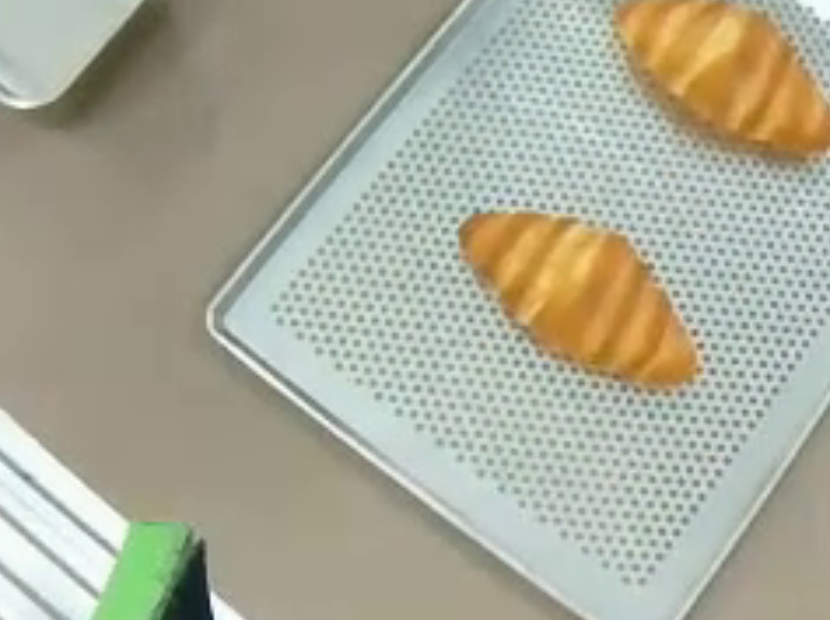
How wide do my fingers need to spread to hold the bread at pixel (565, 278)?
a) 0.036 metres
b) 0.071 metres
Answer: b) 0.071 metres
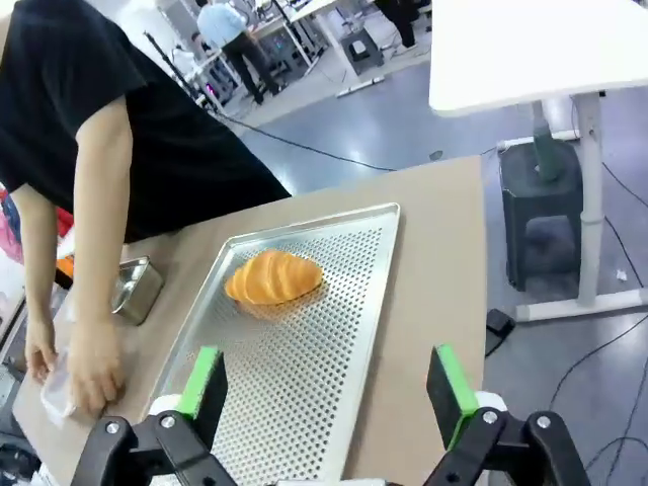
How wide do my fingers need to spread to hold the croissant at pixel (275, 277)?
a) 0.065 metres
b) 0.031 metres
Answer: a) 0.065 metres
